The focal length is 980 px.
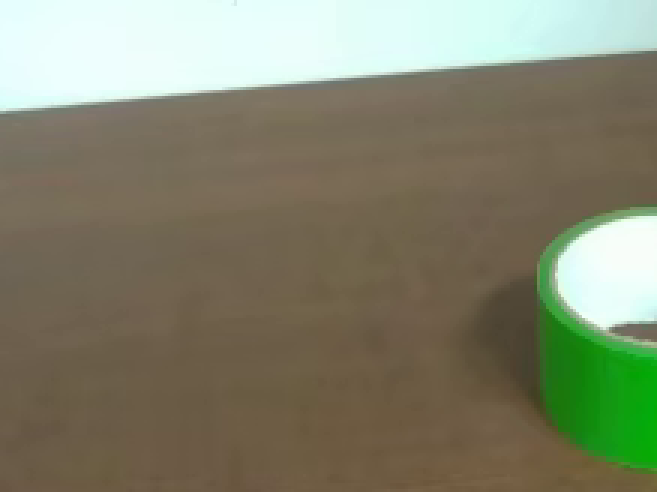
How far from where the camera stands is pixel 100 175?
0.55 meters

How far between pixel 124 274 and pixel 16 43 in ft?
0.75

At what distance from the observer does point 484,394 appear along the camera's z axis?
35.5cm

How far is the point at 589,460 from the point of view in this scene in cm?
31.7

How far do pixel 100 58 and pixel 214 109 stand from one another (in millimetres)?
79

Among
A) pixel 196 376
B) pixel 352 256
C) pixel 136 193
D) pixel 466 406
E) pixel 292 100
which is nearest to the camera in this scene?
pixel 466 406

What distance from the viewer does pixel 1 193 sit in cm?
55.0

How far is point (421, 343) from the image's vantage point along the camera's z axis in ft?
1.27

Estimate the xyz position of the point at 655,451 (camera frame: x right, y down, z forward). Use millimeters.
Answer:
(108, 67, 304)

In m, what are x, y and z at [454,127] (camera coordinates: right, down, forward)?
(0.072, -0.065, 0.547)

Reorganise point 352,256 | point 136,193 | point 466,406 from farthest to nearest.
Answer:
point 136,193, point 352,256, point 466,406

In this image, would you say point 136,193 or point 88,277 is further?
point 136,193

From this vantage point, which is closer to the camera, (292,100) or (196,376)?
(196,376)

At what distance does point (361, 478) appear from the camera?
32.9cm

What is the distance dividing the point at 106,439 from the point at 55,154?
25.8 centimetres

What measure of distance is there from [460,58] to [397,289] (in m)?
0.24

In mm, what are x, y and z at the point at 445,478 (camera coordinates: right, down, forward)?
(40, 78, 322)

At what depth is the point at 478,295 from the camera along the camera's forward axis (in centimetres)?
40.9

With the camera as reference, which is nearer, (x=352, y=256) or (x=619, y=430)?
(x=619, y=430)

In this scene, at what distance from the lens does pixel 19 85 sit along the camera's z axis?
64.2cm

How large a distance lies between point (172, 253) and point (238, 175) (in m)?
0.07

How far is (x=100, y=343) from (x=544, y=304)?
19.6 cm

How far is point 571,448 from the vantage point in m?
0.32
